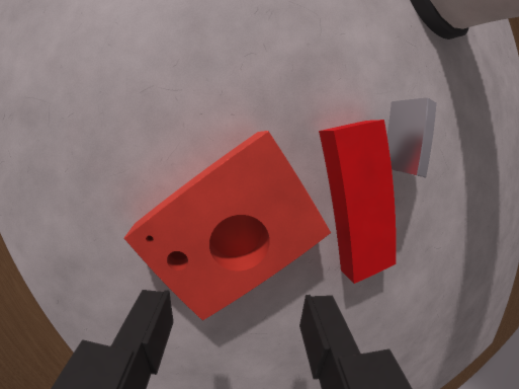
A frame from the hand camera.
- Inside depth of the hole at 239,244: 2.2 cm
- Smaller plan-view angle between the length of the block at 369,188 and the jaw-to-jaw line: 73°
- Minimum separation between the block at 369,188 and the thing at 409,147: 0.8 cm
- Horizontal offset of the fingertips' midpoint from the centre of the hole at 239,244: 1.4 cm
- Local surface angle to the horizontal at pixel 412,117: 90°
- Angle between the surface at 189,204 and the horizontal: 0°
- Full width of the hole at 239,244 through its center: 3.8 cm
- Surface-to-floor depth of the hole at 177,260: 1.5 cm
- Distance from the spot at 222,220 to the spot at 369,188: 10.8 cm
